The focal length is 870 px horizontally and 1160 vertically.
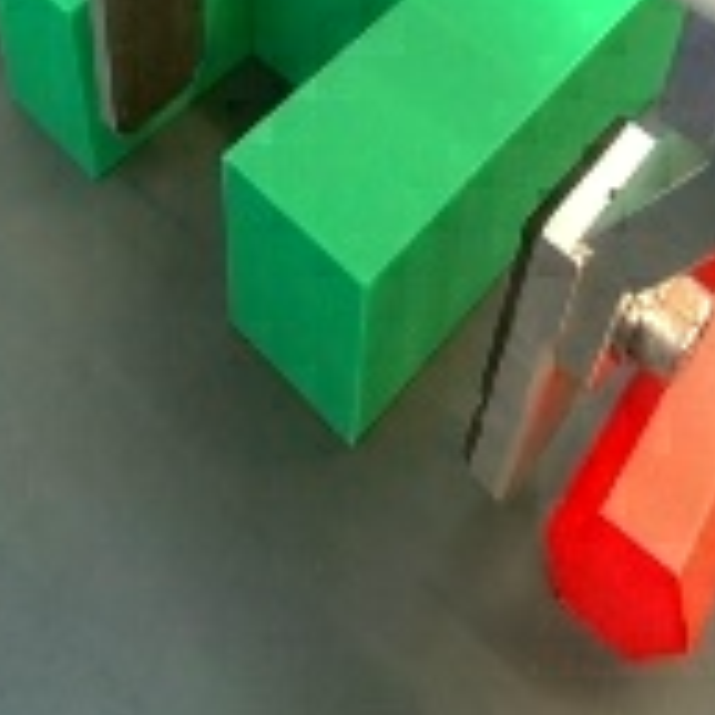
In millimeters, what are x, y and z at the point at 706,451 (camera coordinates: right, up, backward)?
(48, -10, -126)

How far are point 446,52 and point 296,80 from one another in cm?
4.8

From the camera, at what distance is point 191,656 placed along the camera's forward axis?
12.6 cm

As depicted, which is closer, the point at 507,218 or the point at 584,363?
the point at 584,363

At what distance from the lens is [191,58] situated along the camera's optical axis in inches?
6.81

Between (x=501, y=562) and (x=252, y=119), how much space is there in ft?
0.293

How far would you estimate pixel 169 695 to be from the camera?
0.402ft

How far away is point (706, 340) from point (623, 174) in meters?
0.033

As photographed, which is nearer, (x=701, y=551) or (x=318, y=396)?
(x=701, y=551)

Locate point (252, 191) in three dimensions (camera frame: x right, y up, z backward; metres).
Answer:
(-0.016, 0.019, -0.134)

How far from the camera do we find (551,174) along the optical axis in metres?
0.164

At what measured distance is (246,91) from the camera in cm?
18.9

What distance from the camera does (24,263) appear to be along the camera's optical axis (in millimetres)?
161

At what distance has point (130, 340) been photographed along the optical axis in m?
0.154

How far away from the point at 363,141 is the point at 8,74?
8.6 centimetres

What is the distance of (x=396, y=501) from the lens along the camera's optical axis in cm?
14.2

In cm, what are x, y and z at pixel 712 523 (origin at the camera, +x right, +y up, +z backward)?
(4.8, -1.7, -12.3)

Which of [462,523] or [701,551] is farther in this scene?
[462,523]

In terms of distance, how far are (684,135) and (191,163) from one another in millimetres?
102

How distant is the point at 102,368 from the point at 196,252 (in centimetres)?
2.7

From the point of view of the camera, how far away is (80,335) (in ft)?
0.504
